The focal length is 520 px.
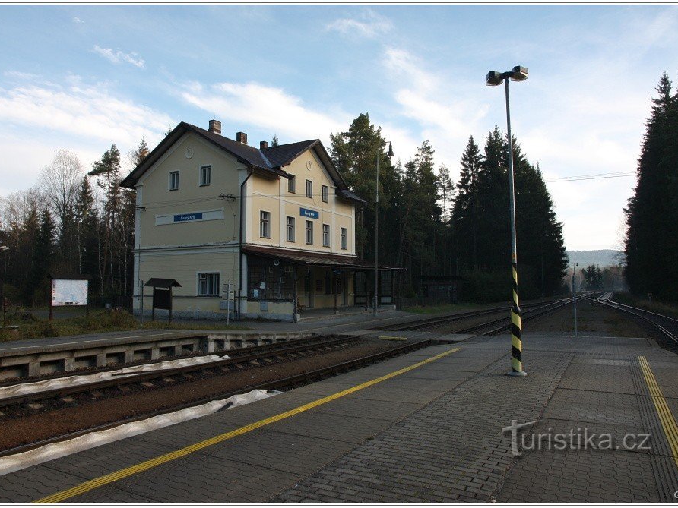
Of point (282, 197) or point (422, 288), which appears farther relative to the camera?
point (422, 288)

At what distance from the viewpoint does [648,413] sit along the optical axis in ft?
23.4

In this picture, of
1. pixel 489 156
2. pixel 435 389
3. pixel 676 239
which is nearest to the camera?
pixel 435 389

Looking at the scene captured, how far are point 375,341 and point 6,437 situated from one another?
1326 cm

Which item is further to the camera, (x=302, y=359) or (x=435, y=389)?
(x=302, y=359)

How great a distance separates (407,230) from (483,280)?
9.95m

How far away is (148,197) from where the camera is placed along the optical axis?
110ft

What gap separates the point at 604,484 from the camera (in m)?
4.55

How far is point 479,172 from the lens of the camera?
69177 millimetres

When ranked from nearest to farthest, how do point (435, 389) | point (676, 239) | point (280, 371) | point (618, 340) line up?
1. point (435, 389)
2. point (280, 371)
3. point (618, 340)
4. point (676, 239)

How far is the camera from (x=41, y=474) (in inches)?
190

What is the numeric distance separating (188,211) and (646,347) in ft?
81.8

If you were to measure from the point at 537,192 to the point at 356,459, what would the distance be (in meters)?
76.0

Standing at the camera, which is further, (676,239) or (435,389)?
(676,239)

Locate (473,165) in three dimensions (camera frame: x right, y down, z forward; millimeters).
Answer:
(18149, -11963, 70363)

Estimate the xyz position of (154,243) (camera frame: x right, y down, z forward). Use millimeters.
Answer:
(-11609, -672, 32905)

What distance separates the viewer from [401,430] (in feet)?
20.7

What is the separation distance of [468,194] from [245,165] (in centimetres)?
4640

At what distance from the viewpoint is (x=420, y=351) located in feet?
49.5

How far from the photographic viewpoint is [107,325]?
20303 mm

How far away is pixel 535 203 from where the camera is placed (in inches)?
2845

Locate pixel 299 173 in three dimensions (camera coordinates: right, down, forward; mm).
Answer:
(-2529, -5212, 33805)

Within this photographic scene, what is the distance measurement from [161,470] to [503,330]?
807 inches
